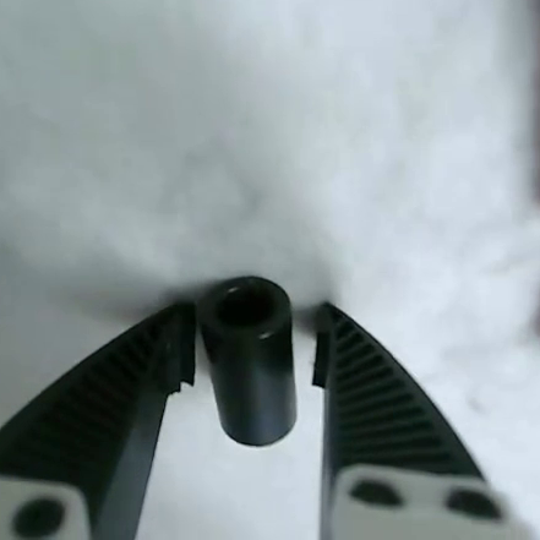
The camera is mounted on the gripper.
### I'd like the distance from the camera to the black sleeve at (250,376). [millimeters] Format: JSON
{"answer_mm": 119}

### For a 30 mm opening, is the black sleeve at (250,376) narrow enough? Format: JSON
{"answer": true}

